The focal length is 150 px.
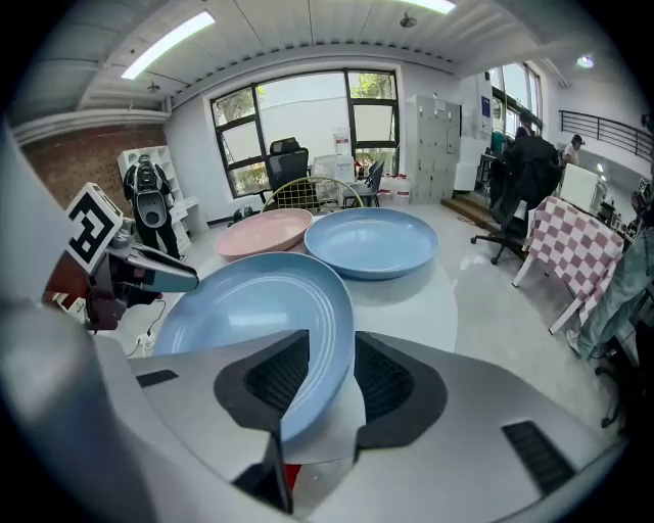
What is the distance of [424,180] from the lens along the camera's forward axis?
2.220 metres

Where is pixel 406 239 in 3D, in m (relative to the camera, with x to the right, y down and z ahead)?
(0.149, -0.032, 0.283)

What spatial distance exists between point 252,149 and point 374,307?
3.526 meters

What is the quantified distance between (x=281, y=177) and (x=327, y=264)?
1.780m

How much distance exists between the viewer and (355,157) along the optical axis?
2709mm

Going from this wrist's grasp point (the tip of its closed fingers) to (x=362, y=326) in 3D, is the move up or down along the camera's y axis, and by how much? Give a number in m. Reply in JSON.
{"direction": "down", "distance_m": 0.025}

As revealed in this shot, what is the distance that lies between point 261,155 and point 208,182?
1.200 meters

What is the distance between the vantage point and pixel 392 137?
245.8 cm

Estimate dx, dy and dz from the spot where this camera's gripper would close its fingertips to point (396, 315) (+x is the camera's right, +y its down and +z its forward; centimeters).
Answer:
(8.7, 1.7, 6.2)

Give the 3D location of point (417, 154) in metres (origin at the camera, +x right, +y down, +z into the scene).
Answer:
(1.391, -1.603, 2.007)

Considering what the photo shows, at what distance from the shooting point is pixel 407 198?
2375mm

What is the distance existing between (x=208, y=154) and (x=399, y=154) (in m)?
3.679

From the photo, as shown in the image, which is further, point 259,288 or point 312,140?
point 312,140

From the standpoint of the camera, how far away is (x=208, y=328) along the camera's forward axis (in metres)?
0.169

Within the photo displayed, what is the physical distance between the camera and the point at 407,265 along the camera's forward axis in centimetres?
22.2

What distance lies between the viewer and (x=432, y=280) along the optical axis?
0.660 ft

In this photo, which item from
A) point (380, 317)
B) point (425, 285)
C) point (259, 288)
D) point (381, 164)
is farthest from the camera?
point (381, 164)

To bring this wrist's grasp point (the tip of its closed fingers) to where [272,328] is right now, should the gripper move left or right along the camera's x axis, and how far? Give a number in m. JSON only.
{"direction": "left", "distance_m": 0.064}

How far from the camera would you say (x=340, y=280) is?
173 mm

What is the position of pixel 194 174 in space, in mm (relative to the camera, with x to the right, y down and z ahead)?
(-2748, -1673, 2355)

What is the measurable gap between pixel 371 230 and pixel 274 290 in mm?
237

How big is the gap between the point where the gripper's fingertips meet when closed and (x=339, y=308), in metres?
0.059

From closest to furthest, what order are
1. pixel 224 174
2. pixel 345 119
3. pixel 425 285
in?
pixel 425 285, pixel 345 119, pixel 224 174

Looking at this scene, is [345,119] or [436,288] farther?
[345,119]

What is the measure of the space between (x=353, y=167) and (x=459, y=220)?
5.836ft

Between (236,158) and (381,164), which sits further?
(236,158)

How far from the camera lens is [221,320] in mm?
183
